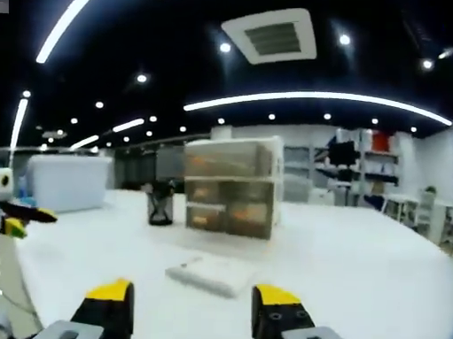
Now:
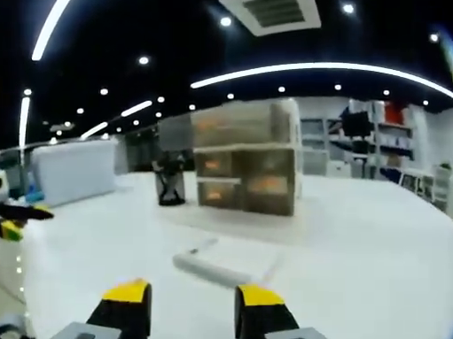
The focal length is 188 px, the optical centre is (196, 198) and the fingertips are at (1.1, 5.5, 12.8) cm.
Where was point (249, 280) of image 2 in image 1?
[230, 290]
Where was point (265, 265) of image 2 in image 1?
[244, 279]
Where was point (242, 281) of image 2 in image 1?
[225, 291]
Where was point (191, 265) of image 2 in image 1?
[181, 277]
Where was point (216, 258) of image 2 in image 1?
[202, 272]
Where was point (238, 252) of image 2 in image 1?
[220, 268]
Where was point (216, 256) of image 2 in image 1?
[202, 270]
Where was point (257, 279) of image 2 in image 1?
[236, 290]
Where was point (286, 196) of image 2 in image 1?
[265, 223]
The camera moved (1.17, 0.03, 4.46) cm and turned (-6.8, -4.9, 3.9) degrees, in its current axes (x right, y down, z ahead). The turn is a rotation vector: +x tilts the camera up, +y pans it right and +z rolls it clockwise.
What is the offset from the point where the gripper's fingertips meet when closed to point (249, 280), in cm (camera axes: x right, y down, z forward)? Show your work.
In image 1: (230, 290)
Lens distortion: too large to triangulate
Depth ~ 16.9 cm
Right of the camera ~ 5.3 cm
Down from the camera ~ 8.2 cm
Offset = (right, down, depth) - fingertips = (5.3, 8.2, 16.9) - (1.1, 5.5, 12.8) = (4.2, 2.7, 4.1) cm
Between the fingers? no
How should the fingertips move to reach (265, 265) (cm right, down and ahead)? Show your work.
In image 1: (244, 279)
Lens distortion: too large to triangulate
Depth ~ 19.6 cm
Right of the camera ~ 8.0 cm
Down from the camera ~ 7.7 cm
Offset = (right, down, depth) - fingertips = (8.0, 7.7, 19.6) - (1.1, 5.5, 12.8) = (6.9, 2.2, 6.8) cm
Between the fingers? no
